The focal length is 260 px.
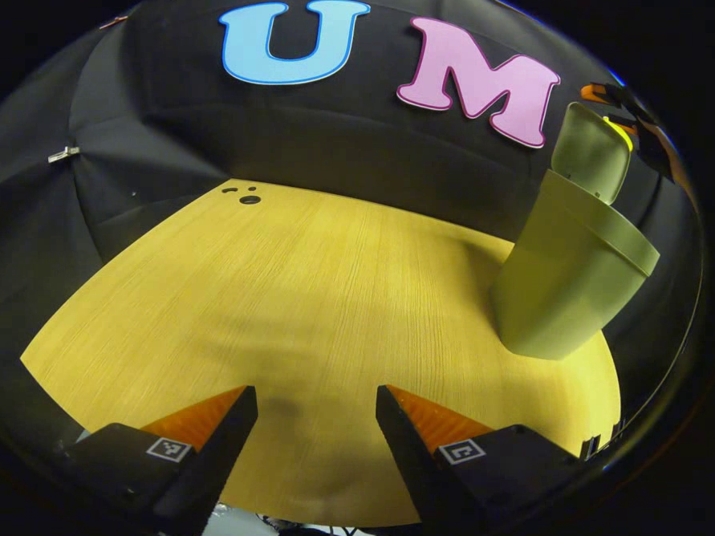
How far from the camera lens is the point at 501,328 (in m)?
0.374

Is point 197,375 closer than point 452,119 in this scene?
Yes

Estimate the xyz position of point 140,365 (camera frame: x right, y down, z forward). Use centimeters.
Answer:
(-25.5, 13.3, 20.8)

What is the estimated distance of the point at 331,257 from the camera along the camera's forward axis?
0.468 m

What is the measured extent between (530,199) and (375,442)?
0.685m

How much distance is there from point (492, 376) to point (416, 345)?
0.435 ft

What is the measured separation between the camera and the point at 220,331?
0.288 meters

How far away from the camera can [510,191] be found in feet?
1.816

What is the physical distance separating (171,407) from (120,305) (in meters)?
0.208

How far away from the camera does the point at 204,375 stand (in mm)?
233

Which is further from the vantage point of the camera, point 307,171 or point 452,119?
point 307,171

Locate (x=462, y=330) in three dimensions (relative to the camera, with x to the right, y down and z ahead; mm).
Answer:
(168, 110, 376)

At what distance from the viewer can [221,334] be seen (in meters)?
0.286

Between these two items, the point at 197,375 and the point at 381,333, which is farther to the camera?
the point at 381,333

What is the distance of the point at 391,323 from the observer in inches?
14.30

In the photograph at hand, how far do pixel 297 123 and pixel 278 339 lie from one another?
0.532m

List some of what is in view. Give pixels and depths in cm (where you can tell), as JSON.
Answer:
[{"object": "pale green bin", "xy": [565, 278]}, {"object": "wooden desktop", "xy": [303, 302], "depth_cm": 36.3}]

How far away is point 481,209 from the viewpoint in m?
0.626
